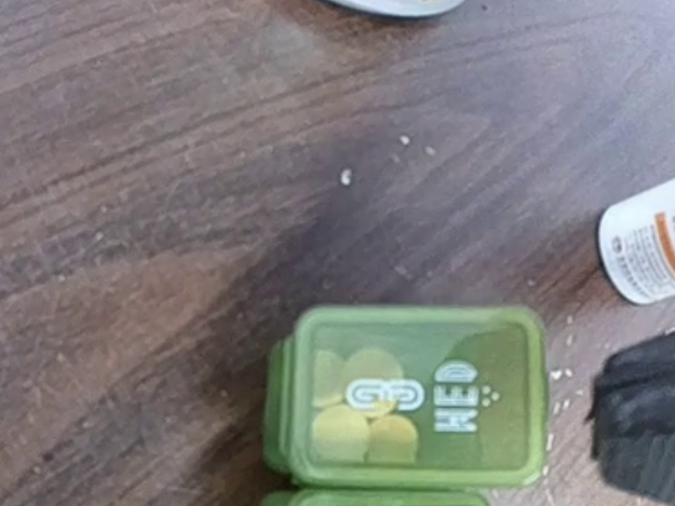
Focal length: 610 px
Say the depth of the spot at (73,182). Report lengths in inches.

4.4 inches

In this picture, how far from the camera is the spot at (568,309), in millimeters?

162 millimeters

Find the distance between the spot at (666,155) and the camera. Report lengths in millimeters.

214 millimeters

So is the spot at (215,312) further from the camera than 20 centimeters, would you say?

no

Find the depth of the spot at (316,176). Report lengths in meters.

0.137 meters

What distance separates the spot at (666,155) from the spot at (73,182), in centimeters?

20.7 centimeters

